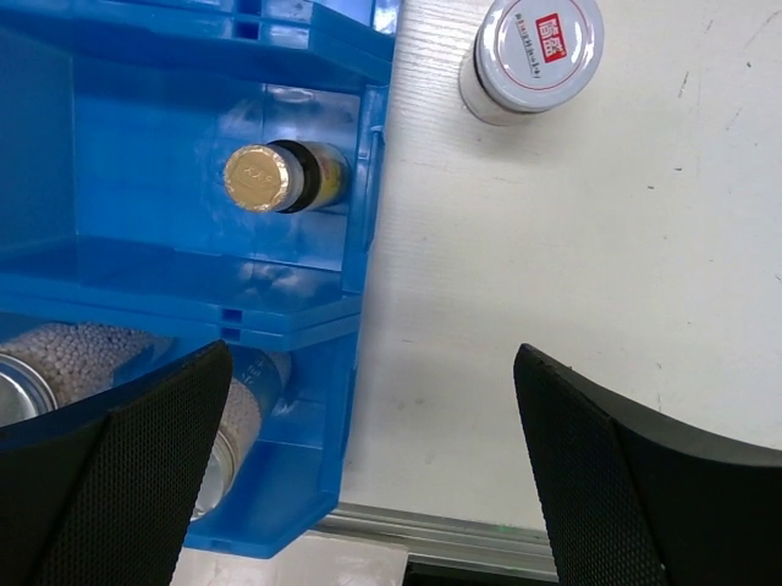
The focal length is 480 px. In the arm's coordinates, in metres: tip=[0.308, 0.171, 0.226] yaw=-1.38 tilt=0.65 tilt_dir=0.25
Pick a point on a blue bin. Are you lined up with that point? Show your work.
Blue bin: pixel (131, 100)
Spot straight below the gripper: (396, 255)
Error right in the image ≈ -0.187 m
Error up in the image ≈ 0.108 m
Image right, in the arm's axes = (cos(yaw), sin(yaw)) = (cos(-1.38), sin(-1.38)) = (0.190, -0.982)
Image up, in the arm's axes = (-sin(yaw), cos(yaw)) = (0.982, 0.190)
Move = error right × image right + error up × image up = -0.187 × (0.190, -0.982) + 0.108 × (0.982, 0.190) = (0.071, 0.204) m
Goal = tip + move = (0.308, 0.171) + (0.071, 0.204) = (0.379, 0.375) m
Distance to move = √(0.071² + 0.204²) = 0.216 m
Lined up (within 0.02 m)? 0.216 ≥ 0.02, so no
